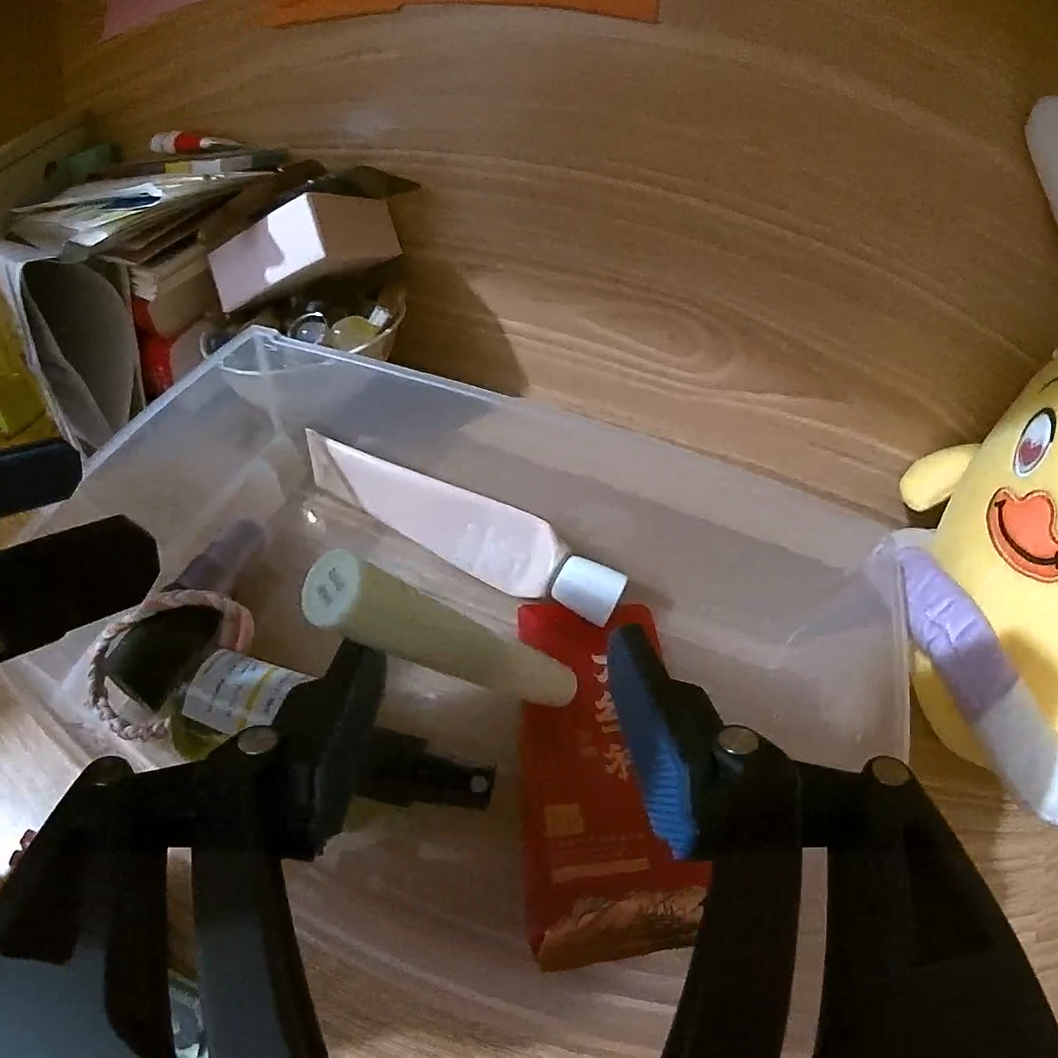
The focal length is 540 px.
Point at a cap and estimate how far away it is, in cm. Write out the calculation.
Pixel: (591, 589)
Edges: (556, 573), (617, 603)
Span in pixels = √((617 - 556)² + (603 - 573)²) = 68 px
Real span ≈ 2.4 cm
Distance from the camera = focal length × real span / span in pixels = 540 × 2.4 / 68 = 19.1 cm
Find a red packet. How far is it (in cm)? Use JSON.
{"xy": [605, 887], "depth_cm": 11.3}
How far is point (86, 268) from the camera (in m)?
0.186
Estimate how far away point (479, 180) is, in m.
0.227
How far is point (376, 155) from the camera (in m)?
0.233
